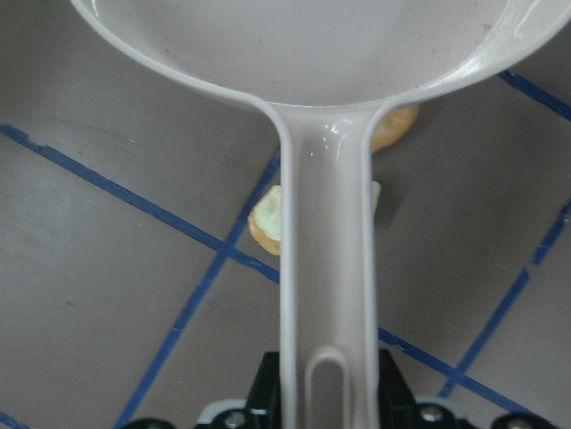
Can you tell how far the spot at pixel x=34, y=112 is from the camera? Answer: around 14.7 in
Checking: how far is the spot at pixel x=79, y=214 from my camera right now? Answer: around 15.2 in
Now determine: the spot at pixel x=261, y=125 or the spot at pixel x=311, y=114, which is farther from the camera? Answer: the spot at pixel x=261, y=125
the camera and the spot at pixel x=376, y=92 less than 4 in apart? Write 1 for yes and 0 for no. Answer: 0
Give the depth of the spot at pixel x=14, y=345 relative to the camera. Answer: around 15.9 in
How far does the spot at pixel x=301, y=30 lie from the point of view of this shot? Answer: around 8.5 in
